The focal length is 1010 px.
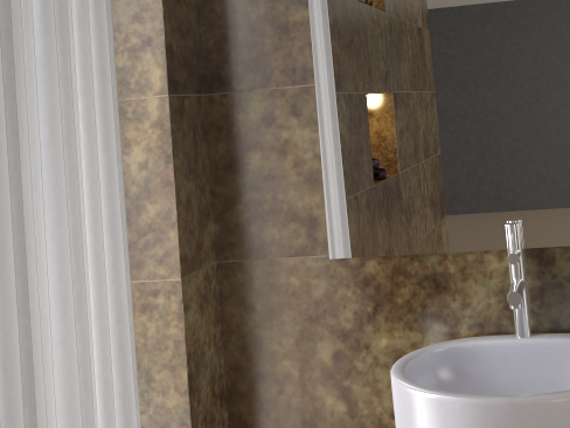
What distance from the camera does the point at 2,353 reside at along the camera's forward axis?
1.35 m

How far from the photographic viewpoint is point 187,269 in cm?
207

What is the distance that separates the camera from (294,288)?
7.17ft

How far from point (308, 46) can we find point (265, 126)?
195 mm

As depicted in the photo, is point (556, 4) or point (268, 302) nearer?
point (556, 4)

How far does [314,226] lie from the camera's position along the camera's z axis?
7.08 ft

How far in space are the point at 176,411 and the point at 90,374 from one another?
0.52 meters

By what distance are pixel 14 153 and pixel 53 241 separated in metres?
0.17

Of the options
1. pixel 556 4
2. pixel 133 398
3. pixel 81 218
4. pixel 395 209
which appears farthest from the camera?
pixel 395 209

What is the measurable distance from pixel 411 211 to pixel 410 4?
42 cm

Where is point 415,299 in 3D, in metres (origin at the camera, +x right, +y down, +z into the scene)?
(0.27, 0.17, 2.12)

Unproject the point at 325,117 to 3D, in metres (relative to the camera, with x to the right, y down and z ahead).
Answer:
(0.08, -0.20, 2.12)

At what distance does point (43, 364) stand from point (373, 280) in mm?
843

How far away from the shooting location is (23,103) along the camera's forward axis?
1.39m

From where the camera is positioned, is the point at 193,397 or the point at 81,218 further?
the point at 193,397

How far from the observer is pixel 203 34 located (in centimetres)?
218

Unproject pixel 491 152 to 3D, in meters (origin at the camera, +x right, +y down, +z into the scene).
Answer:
(0.42, -0.12, 2.03)

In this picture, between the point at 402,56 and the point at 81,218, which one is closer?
the point at 81,218

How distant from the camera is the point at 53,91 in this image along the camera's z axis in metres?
1.47

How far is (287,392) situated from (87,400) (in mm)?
725

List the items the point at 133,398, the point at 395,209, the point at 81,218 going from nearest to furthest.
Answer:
the point at 81,218
the point at 133,398
the point at 395,209

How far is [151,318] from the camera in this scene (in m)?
2.06

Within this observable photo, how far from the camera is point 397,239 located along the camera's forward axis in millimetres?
2106
